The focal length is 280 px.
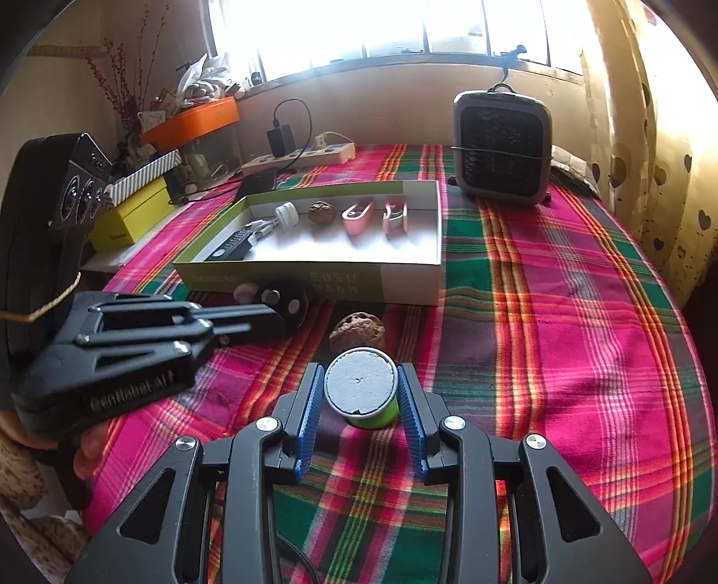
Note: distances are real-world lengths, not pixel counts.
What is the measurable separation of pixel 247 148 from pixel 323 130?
0.240 metres

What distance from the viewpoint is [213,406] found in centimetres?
15.2

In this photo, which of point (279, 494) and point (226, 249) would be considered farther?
point (226, 249)

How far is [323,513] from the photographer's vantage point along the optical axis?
0.102 meters

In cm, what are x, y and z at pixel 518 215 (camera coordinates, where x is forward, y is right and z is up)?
(26.1, 18.1, 9.7)

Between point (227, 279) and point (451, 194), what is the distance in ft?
0.892

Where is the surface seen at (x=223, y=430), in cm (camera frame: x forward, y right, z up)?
(13.9, -8.0, -7.7)

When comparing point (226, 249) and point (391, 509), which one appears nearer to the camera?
point (391, 509)

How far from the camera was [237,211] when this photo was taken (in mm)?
311

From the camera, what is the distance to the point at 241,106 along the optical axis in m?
0.570

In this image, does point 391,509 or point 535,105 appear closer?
point 391,509

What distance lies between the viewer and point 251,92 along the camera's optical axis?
0.545 meters

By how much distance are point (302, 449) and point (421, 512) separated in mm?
71

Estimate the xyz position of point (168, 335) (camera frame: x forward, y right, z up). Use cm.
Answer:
(9.7, -8.0, -1.4)

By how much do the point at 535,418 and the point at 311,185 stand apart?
16.27 inches

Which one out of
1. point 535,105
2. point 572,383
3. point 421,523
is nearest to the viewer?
point 421,523

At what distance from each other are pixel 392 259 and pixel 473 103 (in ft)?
0.659

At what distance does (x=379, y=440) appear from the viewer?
0.126 metres

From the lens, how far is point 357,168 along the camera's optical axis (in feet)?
1.439

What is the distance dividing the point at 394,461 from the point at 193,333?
11.1 centimetres

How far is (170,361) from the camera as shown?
0.084 metres

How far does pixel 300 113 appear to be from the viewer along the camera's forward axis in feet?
1.858

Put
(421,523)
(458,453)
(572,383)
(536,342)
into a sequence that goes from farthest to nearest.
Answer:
(536,342)
(572,383)
(421,523)
(458,453)
